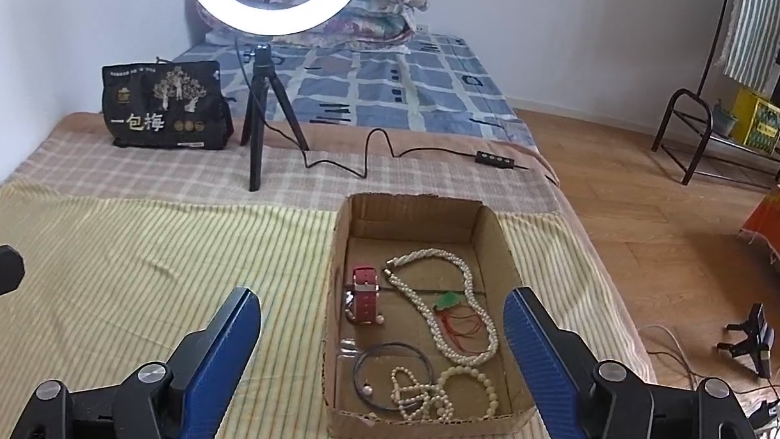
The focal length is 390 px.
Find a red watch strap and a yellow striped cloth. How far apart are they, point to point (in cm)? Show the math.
Red watch strap: pixel (365, 304), depth ≈ 33.3 cm
Yellow striped cloth: pixel (134, 275), depth ≈ 37.5 cm
Offset across the image ≈ 26.5 cm
Depth offset = 37.5 - 33.3 = 4.2 cm
Total distance = √(offset across the image² + depth offset²) = √(26.5² + 4.2²) = 26.8 cm
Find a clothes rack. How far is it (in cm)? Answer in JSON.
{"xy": [697, 119], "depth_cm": 151.9}
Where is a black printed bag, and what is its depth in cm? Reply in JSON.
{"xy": [163, 109], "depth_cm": 57.0}
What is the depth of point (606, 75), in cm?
171.1
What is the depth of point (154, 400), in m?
0.06
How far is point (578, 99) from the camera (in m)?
1.80
